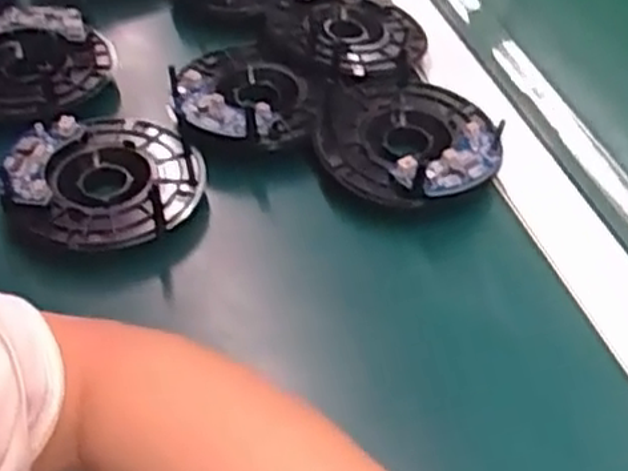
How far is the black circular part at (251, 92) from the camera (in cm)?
51.4
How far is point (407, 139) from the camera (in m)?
0.477
